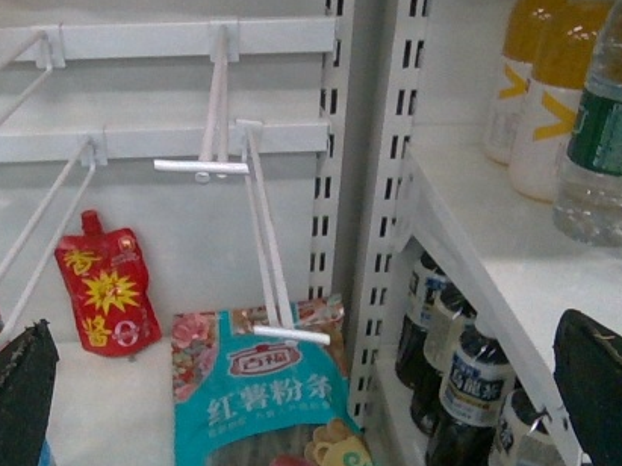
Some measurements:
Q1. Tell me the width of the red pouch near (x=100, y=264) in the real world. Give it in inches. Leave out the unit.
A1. 3.5

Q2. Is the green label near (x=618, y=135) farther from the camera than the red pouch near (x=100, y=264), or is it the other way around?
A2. red pouch

